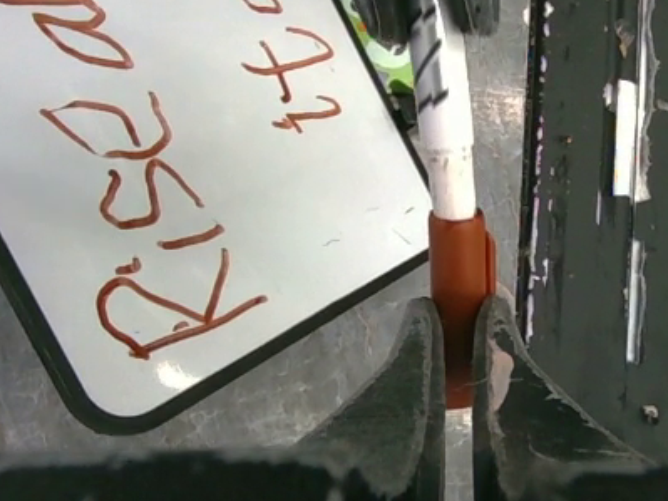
Estimate the distance between the camera and the spot at pixel column 477, row 166. Measure in millimetres. Answer: About 405 millimetres.
Find the distance between the spot at pixel column 251, row 160 and the spot at pixel column 300, row 292. Measure in millimetres. Answer: About 59 millimetres.
What's the depth of the spot at pixel column 300, row 292 in this frame in millimetres? Answer: About 305 millimetres.
what is distance of the spot at pixel column 484, row 32 to the camera
Measure in millimetres. Answer: About 121 millimetres.
